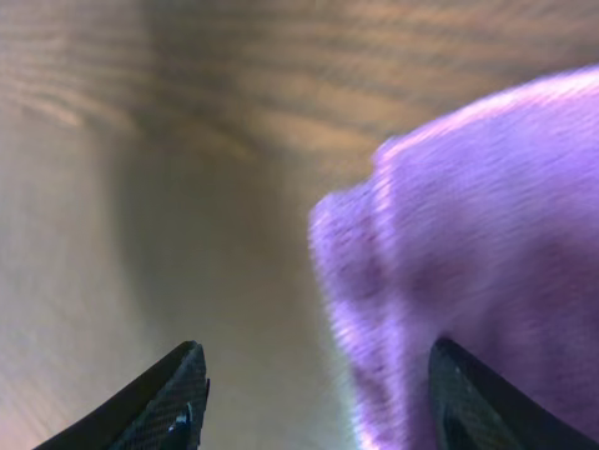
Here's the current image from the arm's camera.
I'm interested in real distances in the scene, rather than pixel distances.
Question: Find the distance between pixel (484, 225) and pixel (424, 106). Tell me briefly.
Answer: Straight-line distance, pixel (484, 225) to pixel (424, 106): 4.4 cm.

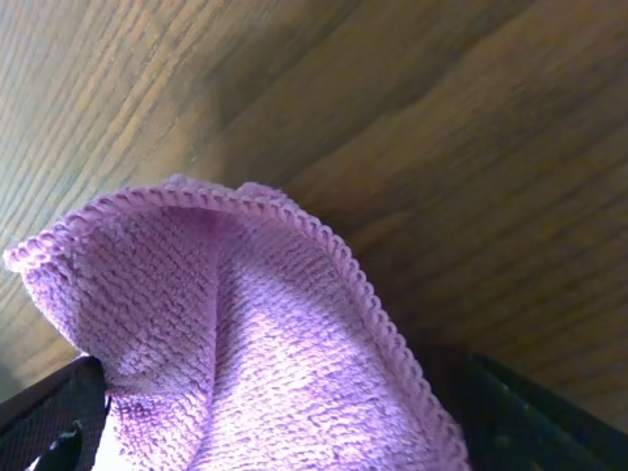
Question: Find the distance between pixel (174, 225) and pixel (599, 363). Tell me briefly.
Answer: Straight-line distance, pixel (174, 225) to pixel (599, 363): 9.2 cm.

